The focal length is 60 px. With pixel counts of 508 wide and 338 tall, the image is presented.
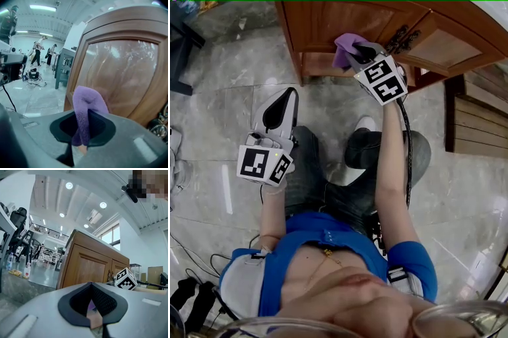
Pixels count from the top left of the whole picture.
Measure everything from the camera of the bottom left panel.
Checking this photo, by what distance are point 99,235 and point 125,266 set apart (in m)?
6.37

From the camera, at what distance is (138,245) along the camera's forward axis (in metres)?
2.10

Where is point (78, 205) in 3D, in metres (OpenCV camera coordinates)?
(-0.579, -4.364, 4.307)

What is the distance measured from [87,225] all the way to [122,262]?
652.4cm

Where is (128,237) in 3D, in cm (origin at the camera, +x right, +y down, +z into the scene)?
(262.5, -103.8, 276.7)

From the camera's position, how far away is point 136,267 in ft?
6.01

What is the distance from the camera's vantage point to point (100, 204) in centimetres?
342.9

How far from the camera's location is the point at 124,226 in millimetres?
3139

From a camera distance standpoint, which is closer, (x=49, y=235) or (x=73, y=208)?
(x=73, y=208)

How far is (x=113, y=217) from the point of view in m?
4.02

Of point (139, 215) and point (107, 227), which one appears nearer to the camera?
point (139, 215)

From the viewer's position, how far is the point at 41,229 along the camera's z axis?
5.24 metres

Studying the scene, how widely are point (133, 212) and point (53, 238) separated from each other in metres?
6.75

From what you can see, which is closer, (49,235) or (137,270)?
(137,270)

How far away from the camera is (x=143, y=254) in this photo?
70.72 inches

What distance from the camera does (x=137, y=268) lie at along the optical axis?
1.76 metres

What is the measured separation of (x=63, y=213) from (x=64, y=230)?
1891 mm
